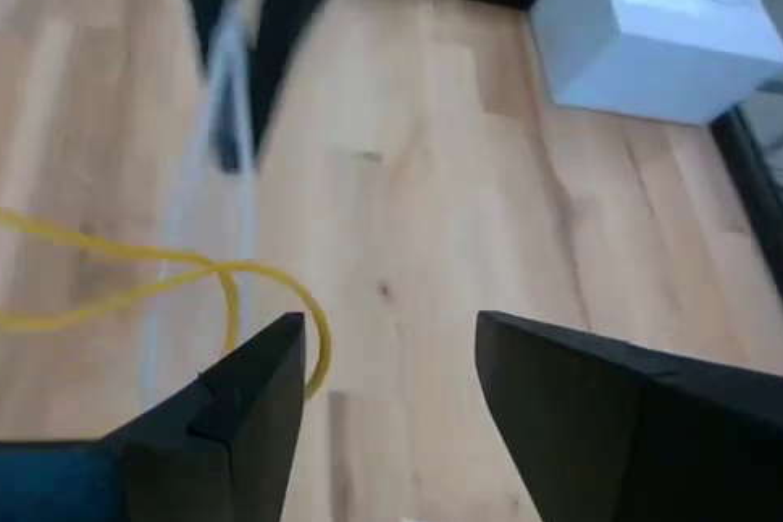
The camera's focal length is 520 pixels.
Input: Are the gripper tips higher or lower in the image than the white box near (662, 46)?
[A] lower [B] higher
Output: A
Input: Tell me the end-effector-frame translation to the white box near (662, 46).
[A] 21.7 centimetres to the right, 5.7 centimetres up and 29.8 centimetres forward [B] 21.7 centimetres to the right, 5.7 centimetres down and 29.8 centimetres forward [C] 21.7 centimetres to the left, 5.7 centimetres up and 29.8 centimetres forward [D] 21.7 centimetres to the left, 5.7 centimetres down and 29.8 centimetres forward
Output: A
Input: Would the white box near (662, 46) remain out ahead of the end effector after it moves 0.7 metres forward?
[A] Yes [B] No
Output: B
